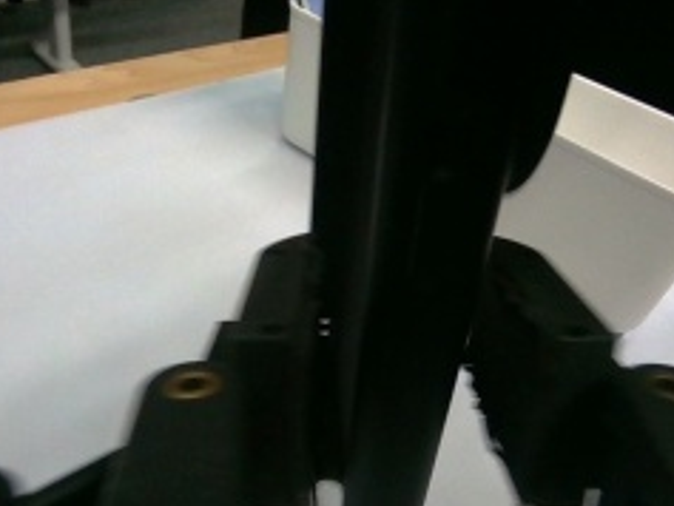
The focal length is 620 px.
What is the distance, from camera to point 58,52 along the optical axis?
68.60 inches

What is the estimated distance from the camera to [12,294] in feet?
0.928

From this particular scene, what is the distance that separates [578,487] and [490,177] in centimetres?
4.7

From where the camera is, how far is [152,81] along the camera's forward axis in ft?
1.695

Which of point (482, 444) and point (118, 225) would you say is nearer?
point (482, 444)

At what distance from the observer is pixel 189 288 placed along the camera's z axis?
30.8cm

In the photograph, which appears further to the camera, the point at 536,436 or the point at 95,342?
the point at 95,342

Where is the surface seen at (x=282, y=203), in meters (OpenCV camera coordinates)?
(-0.033, -0.031, 0.383)

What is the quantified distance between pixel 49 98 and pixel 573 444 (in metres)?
0.480

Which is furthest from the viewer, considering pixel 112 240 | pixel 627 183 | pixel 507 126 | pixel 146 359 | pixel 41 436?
pixel 112 240

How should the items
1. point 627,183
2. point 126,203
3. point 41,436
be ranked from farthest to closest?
1. point 126,203
2. point 627,183
3. point 41,436

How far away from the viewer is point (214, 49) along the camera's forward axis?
59.4cm

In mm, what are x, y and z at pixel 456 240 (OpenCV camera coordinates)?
(13, -1, 68)

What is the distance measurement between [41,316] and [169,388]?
234 millimetres

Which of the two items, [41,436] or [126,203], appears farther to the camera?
[126,203]

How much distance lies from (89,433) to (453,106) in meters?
0.221

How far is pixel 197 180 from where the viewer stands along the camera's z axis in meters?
0.383

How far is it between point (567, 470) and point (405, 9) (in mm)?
62

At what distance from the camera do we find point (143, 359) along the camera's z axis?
268 mm

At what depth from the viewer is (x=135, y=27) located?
2.159 m

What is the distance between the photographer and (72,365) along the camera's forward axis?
259 millimetres

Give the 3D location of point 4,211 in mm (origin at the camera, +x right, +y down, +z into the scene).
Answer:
(-176, -22, 326)
